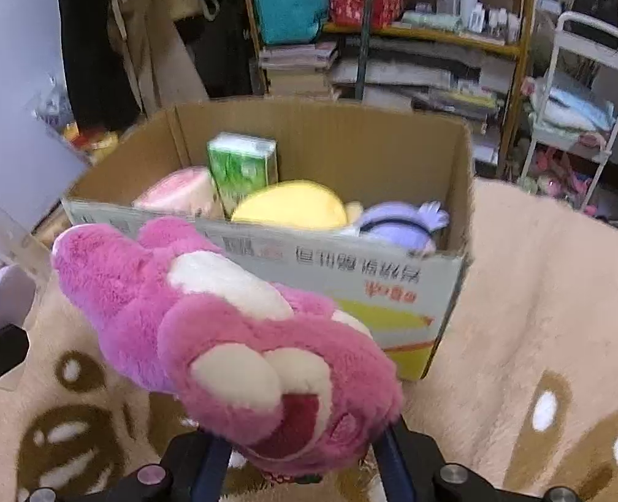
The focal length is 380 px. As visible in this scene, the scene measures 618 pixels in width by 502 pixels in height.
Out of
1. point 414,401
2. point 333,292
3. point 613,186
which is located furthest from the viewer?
point 613,186

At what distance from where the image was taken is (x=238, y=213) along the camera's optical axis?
0.276 m

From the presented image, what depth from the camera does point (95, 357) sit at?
0.252 m

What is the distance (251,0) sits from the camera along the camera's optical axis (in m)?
0.795

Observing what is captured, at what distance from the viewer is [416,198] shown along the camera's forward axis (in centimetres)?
28.6

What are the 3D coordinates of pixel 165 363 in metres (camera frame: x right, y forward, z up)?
(-0.032, 0.077, -0.024)

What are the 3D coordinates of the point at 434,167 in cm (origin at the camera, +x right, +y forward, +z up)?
(9.1, 26.3, 6.3)

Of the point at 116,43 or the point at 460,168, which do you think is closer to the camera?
the point at 460,168

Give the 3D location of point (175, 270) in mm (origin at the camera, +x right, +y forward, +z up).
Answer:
(-37, 101, -5)

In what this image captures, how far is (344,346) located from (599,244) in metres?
0.355

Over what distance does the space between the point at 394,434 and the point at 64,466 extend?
250 mm

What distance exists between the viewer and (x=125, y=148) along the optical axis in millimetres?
257

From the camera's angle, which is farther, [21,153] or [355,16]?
[21,153]

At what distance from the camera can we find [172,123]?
0.299 meters

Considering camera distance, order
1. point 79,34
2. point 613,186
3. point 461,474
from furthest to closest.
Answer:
point 613,186 > point 79,34 > point 461,474

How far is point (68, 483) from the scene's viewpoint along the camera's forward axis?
0.189m

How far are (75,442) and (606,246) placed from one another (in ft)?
1.644

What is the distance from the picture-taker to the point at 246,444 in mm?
75

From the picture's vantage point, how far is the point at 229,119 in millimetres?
290

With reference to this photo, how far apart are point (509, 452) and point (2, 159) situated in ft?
4.187

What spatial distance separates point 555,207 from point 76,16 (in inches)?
41.42

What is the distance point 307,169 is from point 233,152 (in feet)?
0.197

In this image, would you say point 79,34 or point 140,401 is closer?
point 140,401
